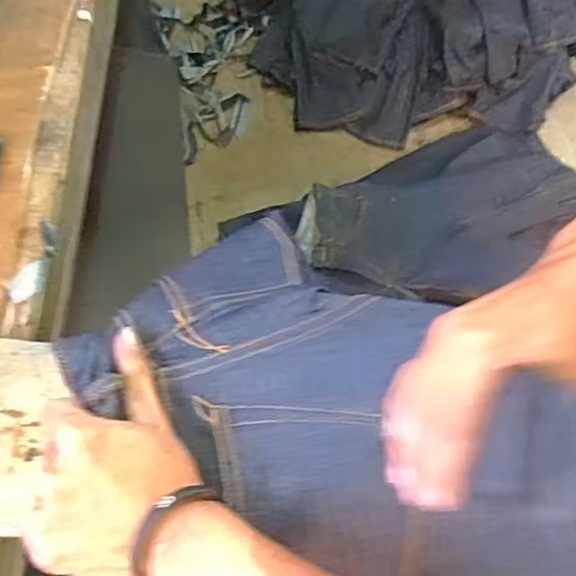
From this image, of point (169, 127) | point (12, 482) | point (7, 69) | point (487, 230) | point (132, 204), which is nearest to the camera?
point (12, 482)

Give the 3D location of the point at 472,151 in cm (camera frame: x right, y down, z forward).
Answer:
(44.2, -32.3, 148.2)

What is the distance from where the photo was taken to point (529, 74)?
5.054 feet

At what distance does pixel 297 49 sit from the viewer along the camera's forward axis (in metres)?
1.561

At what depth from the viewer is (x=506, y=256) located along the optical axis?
1.277 metres

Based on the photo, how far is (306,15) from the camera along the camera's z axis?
5.218 feet

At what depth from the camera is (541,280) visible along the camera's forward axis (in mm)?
339

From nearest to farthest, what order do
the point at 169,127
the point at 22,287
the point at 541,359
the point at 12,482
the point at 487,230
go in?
the point at 541,359
the point at 12,482
the point at 22,287
the point at 487,230
the point at 169,127

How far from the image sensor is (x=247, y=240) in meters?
0.502

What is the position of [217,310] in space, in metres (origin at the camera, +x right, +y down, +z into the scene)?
(-0.049, 0.017, 0.423)

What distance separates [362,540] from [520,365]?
142 mm

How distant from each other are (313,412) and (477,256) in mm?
956

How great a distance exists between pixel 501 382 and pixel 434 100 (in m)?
1.341

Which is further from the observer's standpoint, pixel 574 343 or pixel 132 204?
pixel 132 204

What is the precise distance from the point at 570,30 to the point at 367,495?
1.585 m

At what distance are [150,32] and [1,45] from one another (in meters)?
1.135

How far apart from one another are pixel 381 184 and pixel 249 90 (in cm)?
45.5

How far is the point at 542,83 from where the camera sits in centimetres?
155.0

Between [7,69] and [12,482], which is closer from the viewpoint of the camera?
[12,482]

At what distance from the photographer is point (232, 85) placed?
156.2 cm

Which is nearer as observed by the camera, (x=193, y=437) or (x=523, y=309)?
(x=523, y=309)

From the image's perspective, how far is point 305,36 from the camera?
157.0 centimetres

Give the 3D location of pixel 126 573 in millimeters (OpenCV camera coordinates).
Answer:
(-89, 159, 327)
